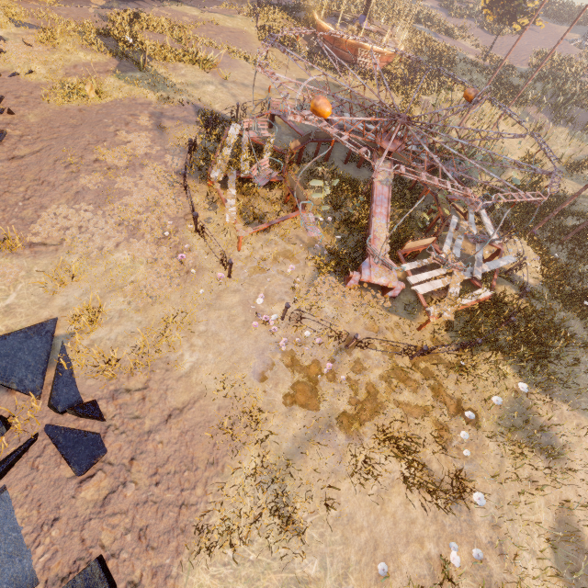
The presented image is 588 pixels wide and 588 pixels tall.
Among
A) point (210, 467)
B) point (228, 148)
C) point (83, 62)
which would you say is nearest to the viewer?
point (210, 467)

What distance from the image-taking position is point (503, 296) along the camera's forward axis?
10.4 meters

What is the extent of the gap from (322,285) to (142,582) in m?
7.52

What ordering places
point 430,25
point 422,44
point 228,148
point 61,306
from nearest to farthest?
point 61,306, point 228,148, point 422,44, point 430,25

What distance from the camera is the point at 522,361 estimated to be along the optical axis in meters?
9.11

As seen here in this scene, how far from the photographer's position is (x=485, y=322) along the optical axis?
9875 mm

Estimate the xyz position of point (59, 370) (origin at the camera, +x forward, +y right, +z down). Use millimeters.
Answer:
(6391, -5103, 1668)

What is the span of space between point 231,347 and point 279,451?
2.64 metres

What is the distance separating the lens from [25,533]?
4.97m

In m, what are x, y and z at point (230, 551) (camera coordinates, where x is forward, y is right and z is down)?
(5.50, -1.19, 4.82)

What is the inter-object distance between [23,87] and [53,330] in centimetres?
1152

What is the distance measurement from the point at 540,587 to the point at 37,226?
14.6 metres

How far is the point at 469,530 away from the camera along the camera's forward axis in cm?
651

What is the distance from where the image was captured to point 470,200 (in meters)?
7.01

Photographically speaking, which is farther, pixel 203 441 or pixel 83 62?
pixel 83 62

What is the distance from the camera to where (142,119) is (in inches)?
467

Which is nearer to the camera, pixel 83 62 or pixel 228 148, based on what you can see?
pixel 228 148

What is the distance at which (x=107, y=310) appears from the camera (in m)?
7.37

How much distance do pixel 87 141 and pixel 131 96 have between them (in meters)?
4.18

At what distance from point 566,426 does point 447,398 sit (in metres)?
3.37

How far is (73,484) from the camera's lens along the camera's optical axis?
547cm

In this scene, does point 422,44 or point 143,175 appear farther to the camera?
point 422,44

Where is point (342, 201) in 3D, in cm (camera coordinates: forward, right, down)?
(1137, 186, -357)
